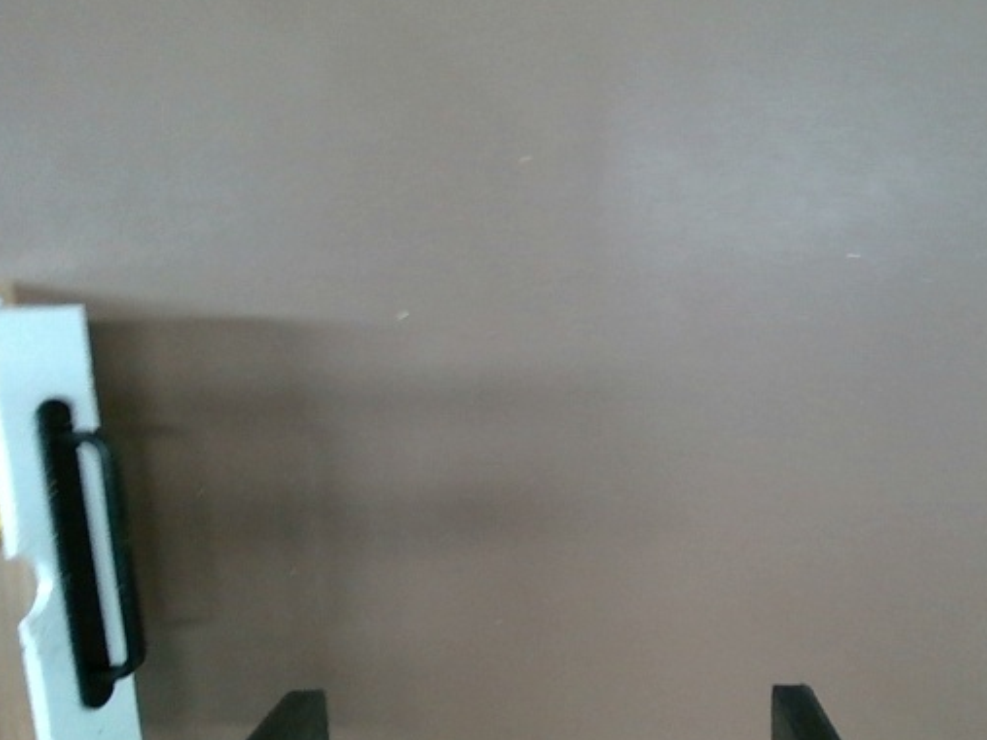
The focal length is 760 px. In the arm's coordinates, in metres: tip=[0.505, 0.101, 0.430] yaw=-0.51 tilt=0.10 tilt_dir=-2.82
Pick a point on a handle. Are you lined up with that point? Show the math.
Handle: at (100, 674)
Spot straight below the gripper: (618, 396)
Gap right in the image ~ -0.322 m
Gap up in the image ~ -0.151 m
Image right, in the arm's axes = (cos(yaw), sin(yaw)) = (cos(-0.51), sin(-0.51)) = (0.873, -0.488)
Image up, in the arm's axes = (-sin(yaw), cos(yaw)) = (0.488, 0.873)
Move = gap right * image right + gap up * image up = -0.322 * (0.873, -0.488) + (-0.151) * (0.488, 0.873) = (-0.355, 0.025) m
Target = tip + move = (0.505, 0.101) + (-0.355, 0.025) = (0.150, 0.126) m
Distance to move = sqrt((-0.355)**2 + 0.025**2) = 0.356 m
Lined up (within 0.02 m)? 0.356 >= 0.02, so no
